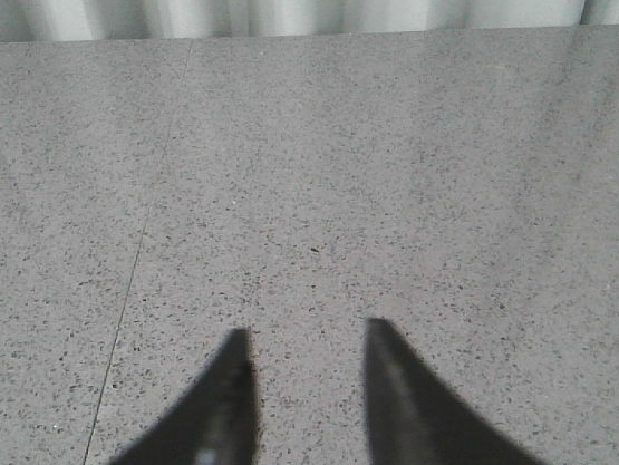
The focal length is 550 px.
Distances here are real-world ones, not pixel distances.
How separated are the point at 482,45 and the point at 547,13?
10.0cm

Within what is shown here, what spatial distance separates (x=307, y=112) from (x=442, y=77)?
156mm

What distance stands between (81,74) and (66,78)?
0.02m

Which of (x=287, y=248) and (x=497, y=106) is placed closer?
(x=287, y=248)

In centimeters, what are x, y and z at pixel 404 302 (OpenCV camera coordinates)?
(6.0, 4.4, 35.1)

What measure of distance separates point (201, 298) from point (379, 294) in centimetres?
11.5

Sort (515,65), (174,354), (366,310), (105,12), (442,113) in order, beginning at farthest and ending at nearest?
(105,12)
(515,65)
(442,113)
(366,310)
(174,354)

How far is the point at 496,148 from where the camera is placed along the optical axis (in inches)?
18.68

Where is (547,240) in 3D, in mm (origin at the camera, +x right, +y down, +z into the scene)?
(167, 5, 393)

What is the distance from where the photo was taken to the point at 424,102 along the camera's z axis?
53.4 centimetres

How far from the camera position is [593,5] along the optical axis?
0.66m

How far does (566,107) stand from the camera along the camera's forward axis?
0.52 metres

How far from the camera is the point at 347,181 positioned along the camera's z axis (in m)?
0.44

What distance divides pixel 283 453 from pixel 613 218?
295 mm

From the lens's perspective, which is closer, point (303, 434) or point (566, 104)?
point (303, 434)

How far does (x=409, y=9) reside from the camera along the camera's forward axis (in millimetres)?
639

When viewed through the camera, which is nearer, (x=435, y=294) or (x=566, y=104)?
(x=435, y=294)

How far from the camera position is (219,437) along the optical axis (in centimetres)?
7.5

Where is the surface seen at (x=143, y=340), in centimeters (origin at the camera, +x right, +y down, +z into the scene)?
(-9.9, 6.5, 33.0)

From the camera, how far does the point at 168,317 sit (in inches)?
13.49

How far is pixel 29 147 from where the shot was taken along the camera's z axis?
47.9cm

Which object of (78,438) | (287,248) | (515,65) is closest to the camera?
(78,438)
